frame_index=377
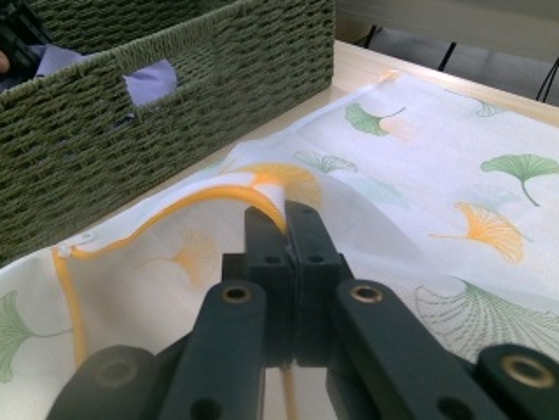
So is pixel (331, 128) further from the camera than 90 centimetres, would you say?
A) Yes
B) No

B

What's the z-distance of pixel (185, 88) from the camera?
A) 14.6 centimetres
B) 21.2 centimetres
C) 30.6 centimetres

C

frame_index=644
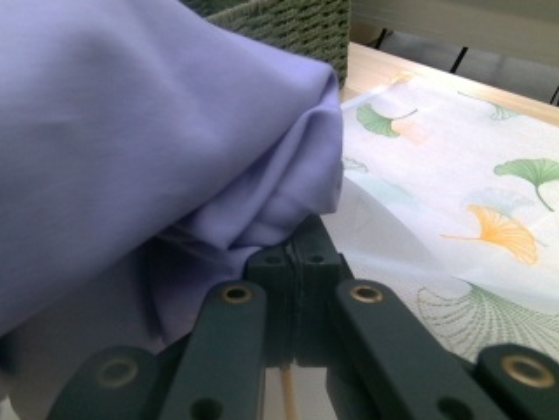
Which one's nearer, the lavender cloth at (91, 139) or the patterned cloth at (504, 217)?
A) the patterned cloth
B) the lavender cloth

B

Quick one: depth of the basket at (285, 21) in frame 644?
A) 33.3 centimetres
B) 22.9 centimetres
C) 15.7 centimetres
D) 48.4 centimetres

A

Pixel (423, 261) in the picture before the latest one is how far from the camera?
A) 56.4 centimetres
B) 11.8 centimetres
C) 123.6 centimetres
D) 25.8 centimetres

D

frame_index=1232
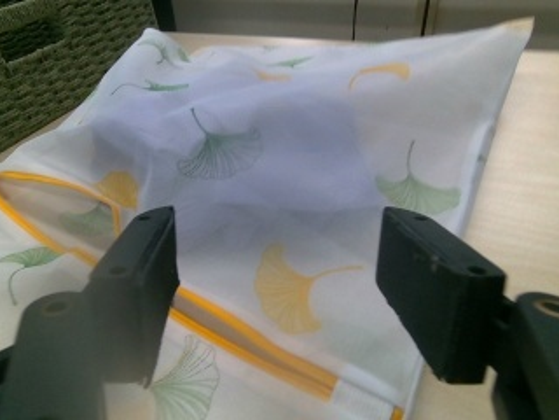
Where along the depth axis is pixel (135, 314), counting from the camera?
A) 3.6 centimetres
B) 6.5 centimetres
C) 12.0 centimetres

B

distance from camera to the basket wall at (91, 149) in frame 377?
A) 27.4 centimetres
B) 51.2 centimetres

A

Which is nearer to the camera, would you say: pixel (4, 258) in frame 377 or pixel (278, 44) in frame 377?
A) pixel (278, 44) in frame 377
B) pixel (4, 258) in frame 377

B

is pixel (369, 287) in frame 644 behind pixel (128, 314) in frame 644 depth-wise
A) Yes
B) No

B

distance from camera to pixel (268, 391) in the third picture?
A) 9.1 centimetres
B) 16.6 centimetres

B

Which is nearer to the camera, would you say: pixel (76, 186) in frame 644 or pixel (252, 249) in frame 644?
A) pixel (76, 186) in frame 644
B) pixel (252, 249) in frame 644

A

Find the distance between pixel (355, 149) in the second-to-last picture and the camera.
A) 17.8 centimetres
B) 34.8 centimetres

B

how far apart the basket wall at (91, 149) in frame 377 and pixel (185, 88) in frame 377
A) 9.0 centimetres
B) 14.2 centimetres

A

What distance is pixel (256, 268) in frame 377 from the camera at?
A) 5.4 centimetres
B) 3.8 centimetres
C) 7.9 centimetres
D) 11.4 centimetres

C

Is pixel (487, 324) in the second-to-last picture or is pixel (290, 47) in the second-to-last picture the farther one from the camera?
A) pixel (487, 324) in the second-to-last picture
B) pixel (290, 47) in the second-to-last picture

B

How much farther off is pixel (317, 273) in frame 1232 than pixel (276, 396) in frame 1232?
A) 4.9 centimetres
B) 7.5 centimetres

A

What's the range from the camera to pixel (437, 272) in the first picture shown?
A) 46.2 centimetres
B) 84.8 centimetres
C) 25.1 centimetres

C

